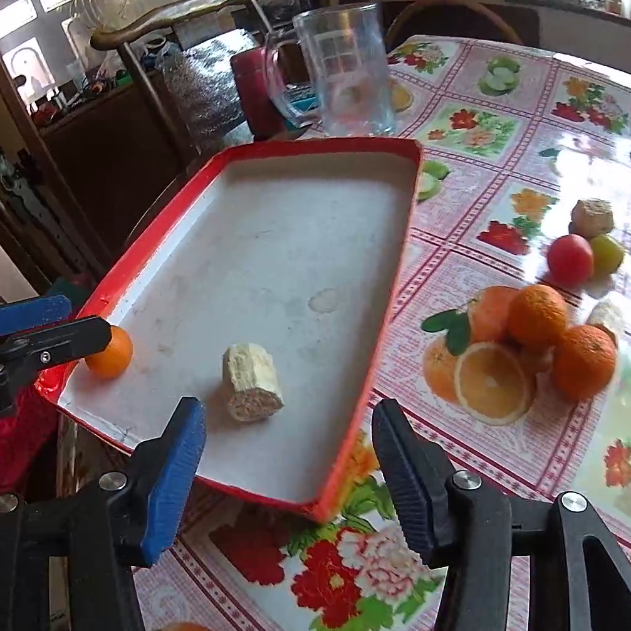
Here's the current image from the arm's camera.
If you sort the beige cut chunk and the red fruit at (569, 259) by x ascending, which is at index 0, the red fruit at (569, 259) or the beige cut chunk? the beige cut chunk
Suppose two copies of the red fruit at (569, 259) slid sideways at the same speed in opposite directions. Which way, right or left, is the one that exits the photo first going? right
